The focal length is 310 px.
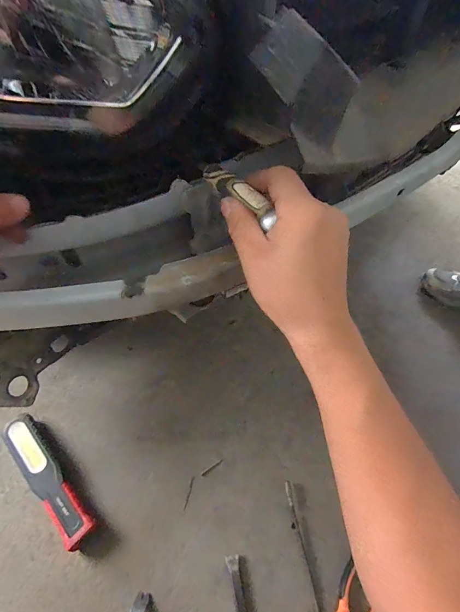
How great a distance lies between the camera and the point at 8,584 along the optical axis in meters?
0.52

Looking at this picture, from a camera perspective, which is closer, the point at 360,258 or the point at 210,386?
the point at 210,386

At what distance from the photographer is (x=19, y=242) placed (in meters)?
0.26

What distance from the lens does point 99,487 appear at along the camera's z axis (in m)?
0.59

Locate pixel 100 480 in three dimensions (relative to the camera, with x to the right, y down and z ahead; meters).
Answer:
(-0.253, 0.343, 0.604)

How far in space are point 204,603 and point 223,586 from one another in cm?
3.8

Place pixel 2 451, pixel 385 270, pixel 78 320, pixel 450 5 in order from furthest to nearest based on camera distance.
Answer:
pixel 385 270 → pixel 2 451 → pixel 450 5 → pixel 78 320

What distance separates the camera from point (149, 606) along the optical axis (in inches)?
19.75

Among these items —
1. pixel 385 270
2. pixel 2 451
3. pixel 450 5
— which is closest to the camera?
pixel 450 5

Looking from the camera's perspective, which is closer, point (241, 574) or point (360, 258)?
point (241, 574)

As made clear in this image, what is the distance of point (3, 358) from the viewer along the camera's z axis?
582mm

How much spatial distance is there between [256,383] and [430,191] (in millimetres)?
1126

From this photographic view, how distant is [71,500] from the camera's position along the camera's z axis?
0.57 m

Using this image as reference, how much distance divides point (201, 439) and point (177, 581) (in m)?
0.23

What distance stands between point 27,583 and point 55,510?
110 mm

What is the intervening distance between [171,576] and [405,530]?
519 millimetres

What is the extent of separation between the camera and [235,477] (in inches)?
24.06

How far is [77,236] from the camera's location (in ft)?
0.93

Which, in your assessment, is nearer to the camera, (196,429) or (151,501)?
(151,501)

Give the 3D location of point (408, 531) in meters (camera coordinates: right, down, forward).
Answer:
(0.108, 0.136, 0.186)

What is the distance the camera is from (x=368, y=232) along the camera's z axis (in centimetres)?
107.7

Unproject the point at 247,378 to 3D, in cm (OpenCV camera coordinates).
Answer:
(4.0, 17.1, 72.3)

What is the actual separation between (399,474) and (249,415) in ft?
1.68
